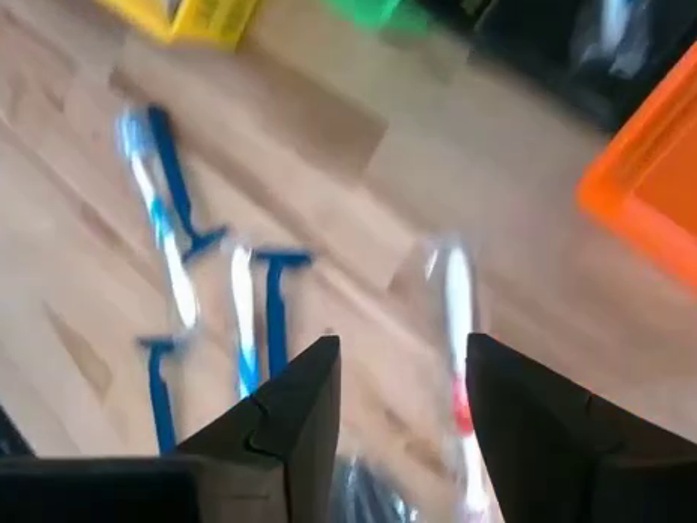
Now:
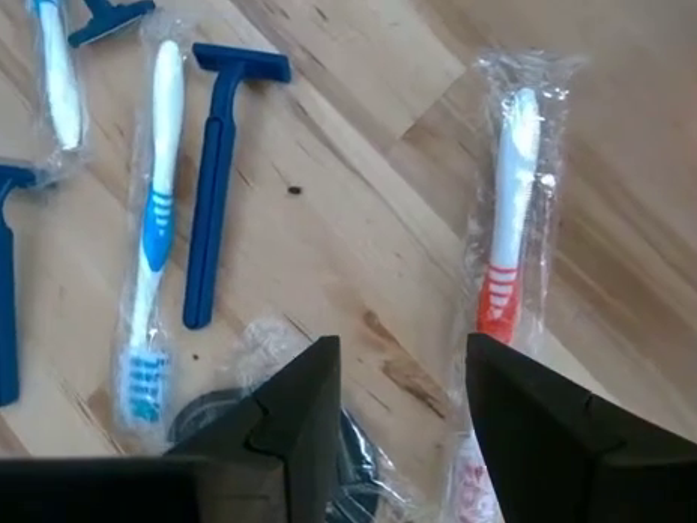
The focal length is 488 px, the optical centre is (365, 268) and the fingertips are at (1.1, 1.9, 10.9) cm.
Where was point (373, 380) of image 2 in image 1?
[400, 458]
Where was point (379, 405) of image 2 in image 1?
[407, 474]
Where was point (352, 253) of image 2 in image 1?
[370, 371]
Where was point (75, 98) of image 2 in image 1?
[190, 292]
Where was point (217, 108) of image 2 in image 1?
[271, 284]
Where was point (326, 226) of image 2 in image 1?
[352, 354]
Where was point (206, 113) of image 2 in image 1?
[265, 287]
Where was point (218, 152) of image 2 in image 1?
[276, 317]
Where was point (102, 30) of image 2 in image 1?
[200, 248]
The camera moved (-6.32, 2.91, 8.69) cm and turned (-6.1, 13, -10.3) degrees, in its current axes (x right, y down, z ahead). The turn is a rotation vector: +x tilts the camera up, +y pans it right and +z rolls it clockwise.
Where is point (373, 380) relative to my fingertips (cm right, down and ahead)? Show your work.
Match in image 1: (400, 458)
Lens distortion: small
Corrected for the turn = (400, 458) rotated by (6.1, -13, 10.3) degrees = (260, 396)
Disparity in x = 260 − 373 = -113 px
Pixels from centre = 260 − 365 = -105 px
Depth = (focal length × move right − pixels from centre × move ahead) / disparity = (488 × (-6.32) − (-105) × 8.69) / (-113) = (-3084.16 − (-912.45)) / (-113) = -2171.71 / (-113) = 19.2 cm
Right of the camera = (x − centre x) × depth / focal length = (373 − 365) × 19.2 / 488 = 0.3 cm
Down from the camera = (y − centre y) × depth / focal length = (380 − 268) × 19.2 / 488 = 4.4 cm
Offset = (right, down, depth) − fingertips = (0.3, 4.4, 19.2) − (1.1, 1.9, 10.9) = (-0.8, 2.5, 8.3) cm
Between the fingers? no
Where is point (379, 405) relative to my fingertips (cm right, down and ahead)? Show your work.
Match in image 1: (407, 474)
Lens distortion: small
Corrected for the turn = (407, 474) rotated by (6.1, -13, 10.3) degrees = (264, 412)
Disparity in x = 264 − 379 = -115 px
Pixels from centre = 264 − 365 = -101 px
Depth = (focal length × move right − pixels from centre × move ahead) / disparity = (488 × (-6.32) − (-101) × 8.69) / (-115) = (-3084.16 − (-877.69)) / (-115) = -2206.47 / (-115) = 19.2 cm
Right of the camera = (x − centre x) × depth / focal length = (379 − 365) × 19.2 / 488 = 0.6 cm
Down from the camera = (y − centre y) × depth / focal length = (405 − 268) × 19.2 / 488 = 5.4 cm
Offset = (right, down, depth) − fingertips = (0.6, 5.4, 19.2) − (1.1, 1.9, 10.9) = (-0.5, 3.5, 8.3) cm
Between the fingers? no
